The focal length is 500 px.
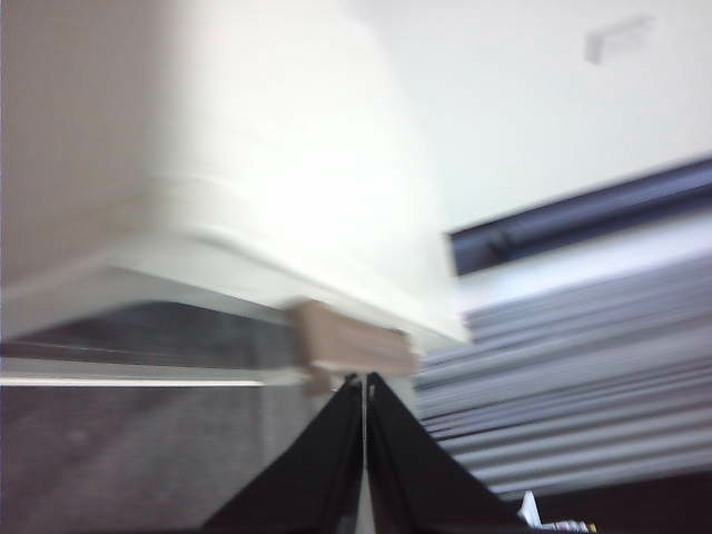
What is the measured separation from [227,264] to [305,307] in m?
0.053

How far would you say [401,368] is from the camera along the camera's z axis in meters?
0.268

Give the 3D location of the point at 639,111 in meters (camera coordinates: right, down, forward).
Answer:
(0.593, -0.336, 1.096)

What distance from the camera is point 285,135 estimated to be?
164 mm

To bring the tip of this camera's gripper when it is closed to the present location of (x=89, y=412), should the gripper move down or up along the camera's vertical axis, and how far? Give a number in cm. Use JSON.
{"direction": "down", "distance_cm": 5.8}

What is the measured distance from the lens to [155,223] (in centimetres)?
11.0

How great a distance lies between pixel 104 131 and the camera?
11.8cm

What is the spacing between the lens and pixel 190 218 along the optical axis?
0.112 metres

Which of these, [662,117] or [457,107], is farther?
[662,117]

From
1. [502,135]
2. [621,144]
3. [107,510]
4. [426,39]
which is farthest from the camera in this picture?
[621,144]

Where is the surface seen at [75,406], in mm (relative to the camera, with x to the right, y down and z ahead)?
(-171, 82, 300)

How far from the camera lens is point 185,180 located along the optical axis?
111mm

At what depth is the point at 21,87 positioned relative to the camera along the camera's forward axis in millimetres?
134

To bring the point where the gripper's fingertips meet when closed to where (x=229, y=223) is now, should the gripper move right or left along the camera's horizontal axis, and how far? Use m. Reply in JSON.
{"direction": "left", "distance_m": 0.033}

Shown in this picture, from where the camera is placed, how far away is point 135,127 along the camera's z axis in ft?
0.378

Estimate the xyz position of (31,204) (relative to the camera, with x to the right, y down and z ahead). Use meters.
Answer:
(-0.080, -0.015, 0.122)

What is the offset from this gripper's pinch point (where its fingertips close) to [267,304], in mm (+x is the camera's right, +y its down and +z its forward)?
(-36, -16, 61)

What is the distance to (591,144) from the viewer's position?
1193mm

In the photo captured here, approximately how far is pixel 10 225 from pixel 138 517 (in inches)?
10.48

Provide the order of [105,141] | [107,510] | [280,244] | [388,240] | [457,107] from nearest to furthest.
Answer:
[105,141], [280,244], [388,240], [107,510], [457,107]

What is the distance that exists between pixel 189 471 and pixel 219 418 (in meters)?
0.055

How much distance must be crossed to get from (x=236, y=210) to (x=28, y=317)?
0.272 feet

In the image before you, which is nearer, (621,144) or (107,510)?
(107,510)

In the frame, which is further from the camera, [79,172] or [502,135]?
[502,135]

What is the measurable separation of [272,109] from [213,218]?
57mm

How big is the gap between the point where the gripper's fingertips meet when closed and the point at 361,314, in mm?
101
